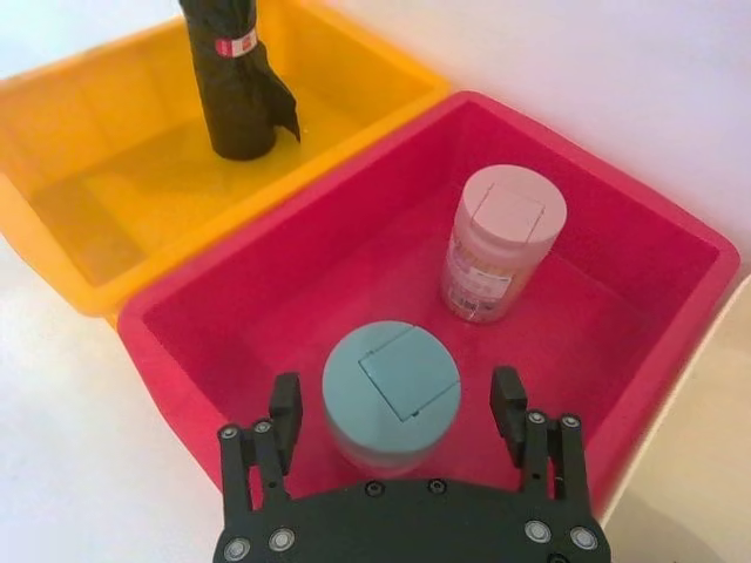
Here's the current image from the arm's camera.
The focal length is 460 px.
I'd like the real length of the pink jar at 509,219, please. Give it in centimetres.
About 8.8cm
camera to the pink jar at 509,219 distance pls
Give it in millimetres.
About 210mm
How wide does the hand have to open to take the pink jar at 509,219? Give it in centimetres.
About 4.4cm
